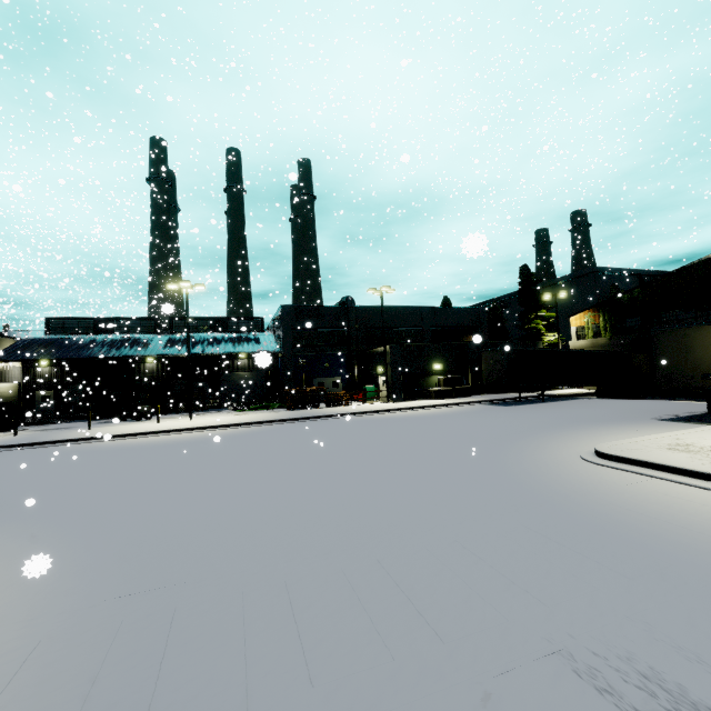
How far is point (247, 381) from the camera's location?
41688 mm

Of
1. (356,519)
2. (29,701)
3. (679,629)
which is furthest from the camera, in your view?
(356,519)

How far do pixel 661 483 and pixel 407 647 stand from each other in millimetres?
7767

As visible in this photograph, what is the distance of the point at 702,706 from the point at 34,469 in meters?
18.3

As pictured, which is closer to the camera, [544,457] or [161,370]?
[544,457]

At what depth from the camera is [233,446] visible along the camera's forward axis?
1587cm

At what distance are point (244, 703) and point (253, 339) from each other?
38.8 meters

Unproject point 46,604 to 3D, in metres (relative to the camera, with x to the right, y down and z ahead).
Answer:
(-4.19, 3.38, 4.82)

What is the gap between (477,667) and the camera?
342 centimetres

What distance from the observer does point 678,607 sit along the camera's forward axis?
13.4 ft

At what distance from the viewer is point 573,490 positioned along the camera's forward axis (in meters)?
7.98

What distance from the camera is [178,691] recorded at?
3314mm

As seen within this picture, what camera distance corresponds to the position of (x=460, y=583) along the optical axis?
15.5ft

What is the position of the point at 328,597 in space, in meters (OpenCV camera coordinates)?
(-0.35, 3.14, 4.62)

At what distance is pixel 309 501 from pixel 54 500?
703 centimetres

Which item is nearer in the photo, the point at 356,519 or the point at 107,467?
the point at 356,519

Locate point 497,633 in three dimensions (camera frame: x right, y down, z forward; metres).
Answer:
(1.52, 2.99, 3.82)

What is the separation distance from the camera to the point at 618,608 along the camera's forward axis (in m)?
4.12

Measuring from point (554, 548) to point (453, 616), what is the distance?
7.88 feet

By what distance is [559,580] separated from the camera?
4.69m

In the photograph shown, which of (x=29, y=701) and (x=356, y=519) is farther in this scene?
(x=356, y=519)

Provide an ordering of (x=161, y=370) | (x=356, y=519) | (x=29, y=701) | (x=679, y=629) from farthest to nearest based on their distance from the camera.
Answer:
(x=161, y=370) → (x=356, y=519) → (x=679, y=629) → (x=29, y=701)

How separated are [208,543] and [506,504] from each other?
5.86 meters
